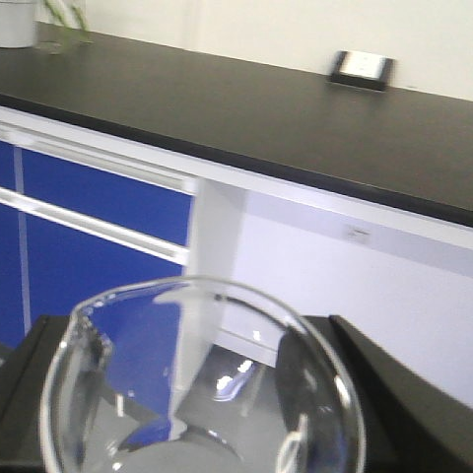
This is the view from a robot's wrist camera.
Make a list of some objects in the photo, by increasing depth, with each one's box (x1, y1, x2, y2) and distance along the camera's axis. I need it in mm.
blue cabinet: [23, 150, 192, 245], 910 mm
blue cabinet: [27, 216, 182, 319], 1048 mm

